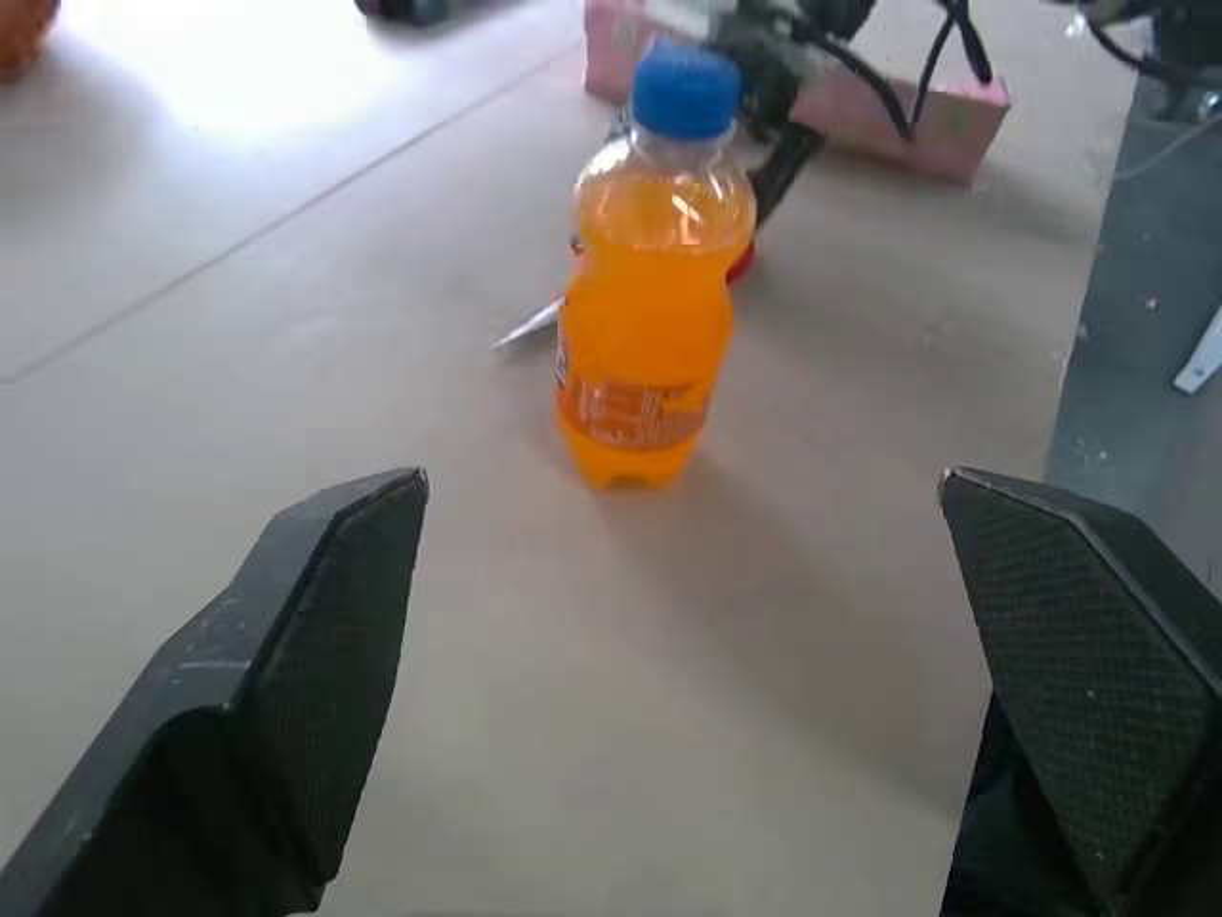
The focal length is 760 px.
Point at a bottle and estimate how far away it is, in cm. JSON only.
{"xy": [663, 201], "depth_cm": 21.5}
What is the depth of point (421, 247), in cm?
38.4
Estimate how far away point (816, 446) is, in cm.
31.8
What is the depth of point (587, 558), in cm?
27.2
